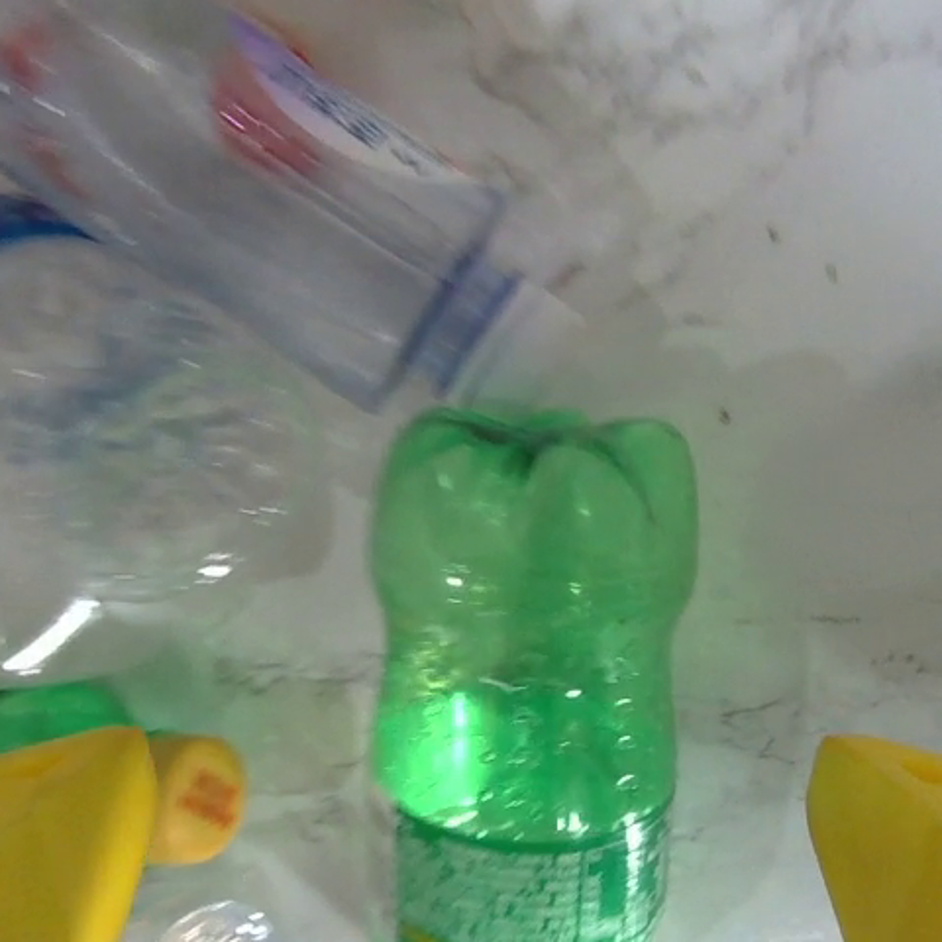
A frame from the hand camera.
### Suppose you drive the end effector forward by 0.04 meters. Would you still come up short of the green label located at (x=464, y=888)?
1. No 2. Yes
1

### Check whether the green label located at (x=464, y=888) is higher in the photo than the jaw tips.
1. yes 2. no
2

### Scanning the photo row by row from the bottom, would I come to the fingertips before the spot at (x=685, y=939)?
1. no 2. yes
1

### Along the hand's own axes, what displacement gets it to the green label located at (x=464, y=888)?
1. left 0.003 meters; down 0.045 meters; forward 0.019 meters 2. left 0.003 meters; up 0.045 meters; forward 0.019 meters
1

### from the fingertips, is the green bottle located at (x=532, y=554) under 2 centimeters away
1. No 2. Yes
1

